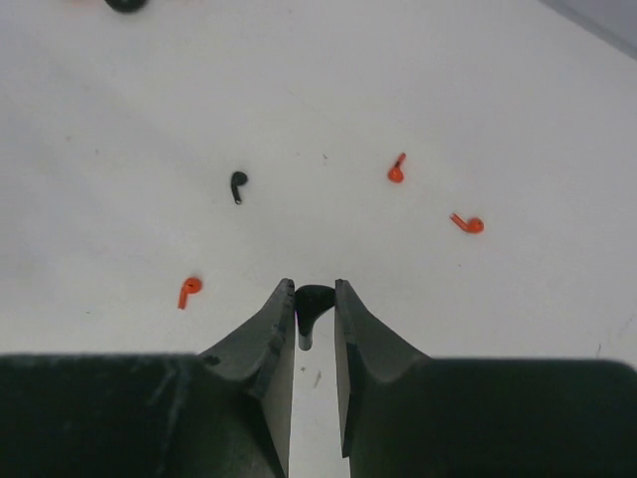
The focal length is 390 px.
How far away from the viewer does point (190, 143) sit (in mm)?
400

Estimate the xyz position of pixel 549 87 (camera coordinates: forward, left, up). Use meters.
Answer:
(0.408, -0.245, 0.165)

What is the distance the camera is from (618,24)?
0.416m

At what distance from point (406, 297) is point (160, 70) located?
35.2 cm

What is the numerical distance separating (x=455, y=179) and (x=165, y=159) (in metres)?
0.297

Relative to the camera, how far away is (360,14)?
1.398 ft

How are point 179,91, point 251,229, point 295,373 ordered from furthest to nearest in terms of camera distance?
1. point 179,91
2. point 251,229
3. point 295,373

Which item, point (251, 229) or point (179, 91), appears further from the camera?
point (179, 91)

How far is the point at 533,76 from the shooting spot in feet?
1.348

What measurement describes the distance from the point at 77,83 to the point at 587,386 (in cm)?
51.0

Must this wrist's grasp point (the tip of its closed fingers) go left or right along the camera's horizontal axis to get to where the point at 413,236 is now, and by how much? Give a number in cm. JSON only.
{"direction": "right", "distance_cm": 9.3}

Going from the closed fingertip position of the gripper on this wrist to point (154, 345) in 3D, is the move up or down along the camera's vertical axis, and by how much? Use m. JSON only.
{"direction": "down", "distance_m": 0.080}

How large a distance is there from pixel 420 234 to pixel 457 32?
232 millimetres

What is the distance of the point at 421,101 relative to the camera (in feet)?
1.335

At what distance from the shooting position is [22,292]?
37.5 cm

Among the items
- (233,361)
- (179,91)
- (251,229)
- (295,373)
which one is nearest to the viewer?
(233,361)

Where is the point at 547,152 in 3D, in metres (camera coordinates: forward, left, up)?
(0.395, -0.235, 0.091)

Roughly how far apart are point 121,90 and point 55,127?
8.0 cm

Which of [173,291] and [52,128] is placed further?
[52,128]

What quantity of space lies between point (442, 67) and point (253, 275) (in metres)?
0.297

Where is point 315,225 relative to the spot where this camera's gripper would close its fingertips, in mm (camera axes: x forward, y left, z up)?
(234, 4, 34)

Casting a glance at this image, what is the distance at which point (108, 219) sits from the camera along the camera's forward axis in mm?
387

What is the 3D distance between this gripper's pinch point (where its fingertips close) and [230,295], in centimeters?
24.1

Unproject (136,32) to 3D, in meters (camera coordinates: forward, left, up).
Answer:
(0.424, 0.203, 0.232)

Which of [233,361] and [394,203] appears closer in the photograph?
[233,361]

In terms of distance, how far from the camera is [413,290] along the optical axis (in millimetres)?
372

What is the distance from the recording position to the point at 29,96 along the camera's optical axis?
412mm
